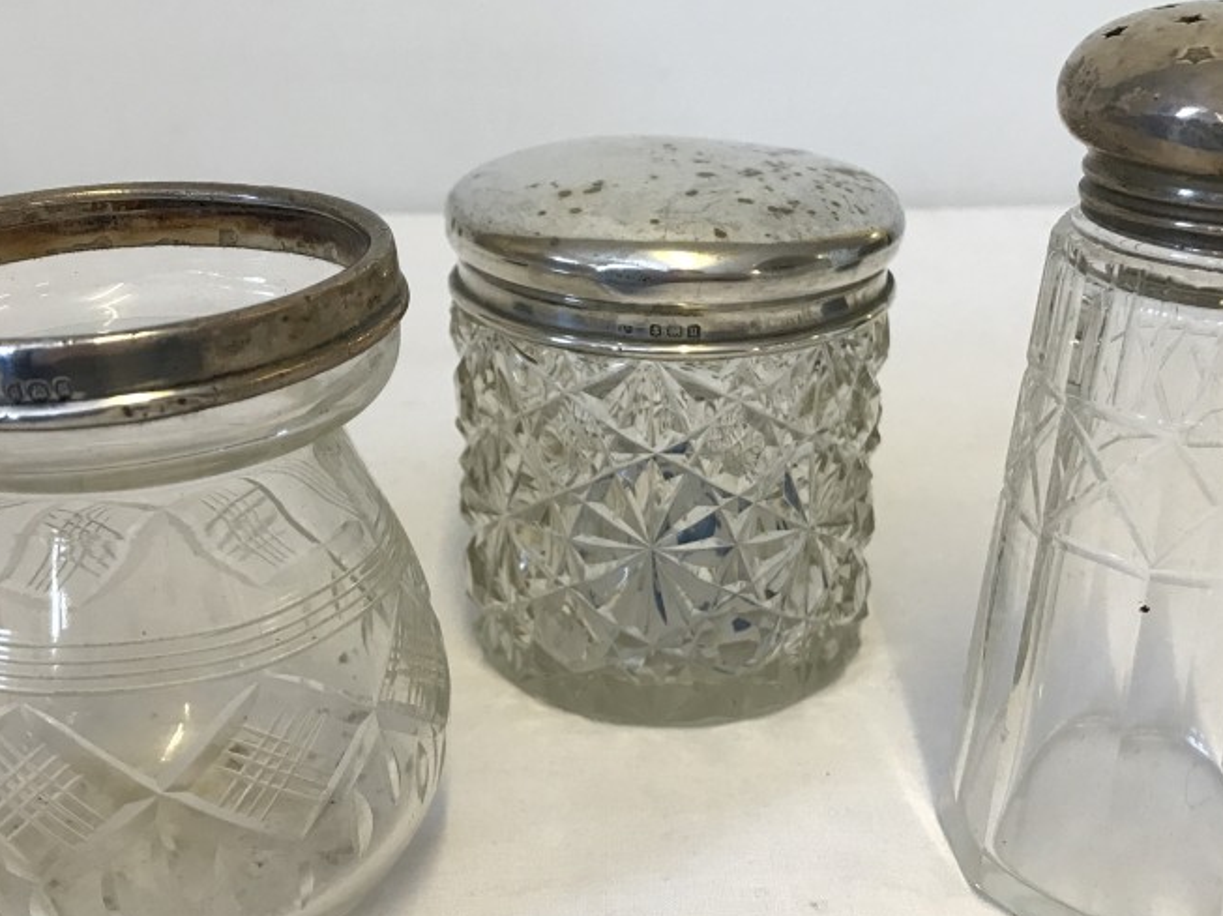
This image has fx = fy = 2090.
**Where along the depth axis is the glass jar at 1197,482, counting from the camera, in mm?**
323

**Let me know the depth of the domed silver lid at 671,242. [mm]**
340

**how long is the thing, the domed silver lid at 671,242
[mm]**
74

